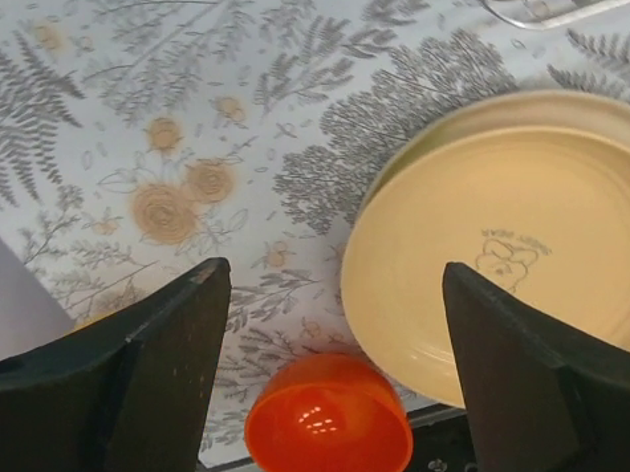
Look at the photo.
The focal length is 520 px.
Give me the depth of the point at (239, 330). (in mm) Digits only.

386

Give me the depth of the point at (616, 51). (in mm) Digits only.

257

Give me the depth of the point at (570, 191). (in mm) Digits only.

281

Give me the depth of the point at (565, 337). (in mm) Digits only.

88

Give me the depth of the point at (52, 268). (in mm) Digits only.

377

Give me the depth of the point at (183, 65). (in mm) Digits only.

290

